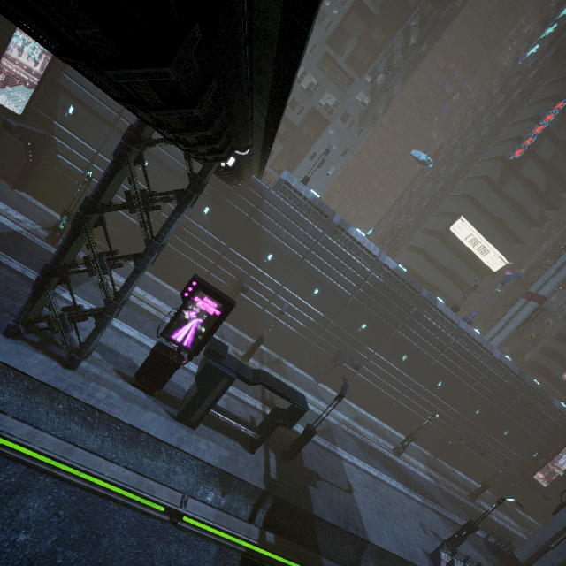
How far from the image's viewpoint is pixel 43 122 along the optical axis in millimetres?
20750

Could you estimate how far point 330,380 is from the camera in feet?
96.6

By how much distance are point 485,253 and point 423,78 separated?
42381mm

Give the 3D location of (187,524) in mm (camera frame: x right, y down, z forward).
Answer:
(-3614, 9195, 10758)

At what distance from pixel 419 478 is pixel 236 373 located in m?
23.2

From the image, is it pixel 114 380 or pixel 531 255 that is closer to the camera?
pixel 114 380

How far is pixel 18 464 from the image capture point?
30.1 feet

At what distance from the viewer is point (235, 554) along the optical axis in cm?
1119

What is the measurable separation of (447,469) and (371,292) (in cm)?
2389

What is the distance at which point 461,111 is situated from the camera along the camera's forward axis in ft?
198

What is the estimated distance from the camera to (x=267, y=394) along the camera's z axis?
20.5m

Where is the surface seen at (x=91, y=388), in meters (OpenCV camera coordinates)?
(-8.00, 4.41, 11.82)

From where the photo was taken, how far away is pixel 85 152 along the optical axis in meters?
21.5

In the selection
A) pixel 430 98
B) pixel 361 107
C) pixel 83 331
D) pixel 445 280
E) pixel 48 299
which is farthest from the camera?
pixel 430 98

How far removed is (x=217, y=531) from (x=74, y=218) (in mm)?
13183

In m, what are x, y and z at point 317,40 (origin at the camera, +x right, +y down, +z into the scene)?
(4.00, -28.50, 33.22)

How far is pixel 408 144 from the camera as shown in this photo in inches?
2367

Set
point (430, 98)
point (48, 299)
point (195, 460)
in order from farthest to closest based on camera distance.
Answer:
point (430, 98)
point (195, 460)
point (48, 299)

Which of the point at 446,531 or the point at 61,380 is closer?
the point at 61,380

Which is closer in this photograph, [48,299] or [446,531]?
[48,299]

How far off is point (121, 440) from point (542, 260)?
62222mm

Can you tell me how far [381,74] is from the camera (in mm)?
34969

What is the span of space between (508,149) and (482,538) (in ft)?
139
